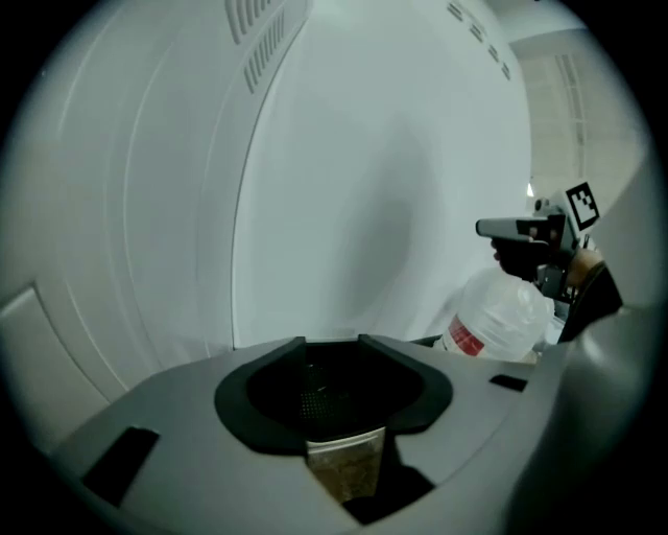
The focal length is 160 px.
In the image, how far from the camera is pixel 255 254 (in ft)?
0.785

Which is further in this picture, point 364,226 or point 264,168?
point 364,226

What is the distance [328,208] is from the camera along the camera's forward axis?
245 millimetres

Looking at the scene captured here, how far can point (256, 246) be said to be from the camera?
235mm

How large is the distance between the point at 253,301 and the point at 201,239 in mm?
168

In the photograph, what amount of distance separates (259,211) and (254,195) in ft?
0.080

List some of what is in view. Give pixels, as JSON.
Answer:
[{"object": "clear bottle", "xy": [501, 313]}]

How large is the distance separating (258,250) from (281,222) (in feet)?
0.193

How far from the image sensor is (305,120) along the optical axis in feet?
0.600

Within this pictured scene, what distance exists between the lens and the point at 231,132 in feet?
0.386

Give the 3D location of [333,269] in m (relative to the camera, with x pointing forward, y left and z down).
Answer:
(0.289, -0.001, 0.007)

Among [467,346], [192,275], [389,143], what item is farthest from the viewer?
[467,346]

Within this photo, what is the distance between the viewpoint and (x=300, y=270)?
272 mm

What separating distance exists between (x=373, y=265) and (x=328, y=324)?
6.33 inches

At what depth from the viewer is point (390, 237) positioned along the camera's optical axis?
0.980 ft

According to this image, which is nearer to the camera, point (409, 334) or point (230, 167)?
point (230, 167)

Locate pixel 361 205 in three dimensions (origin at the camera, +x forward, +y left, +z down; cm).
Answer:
(25.8, -4.9, -10.3)

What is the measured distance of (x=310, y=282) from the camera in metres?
0.286
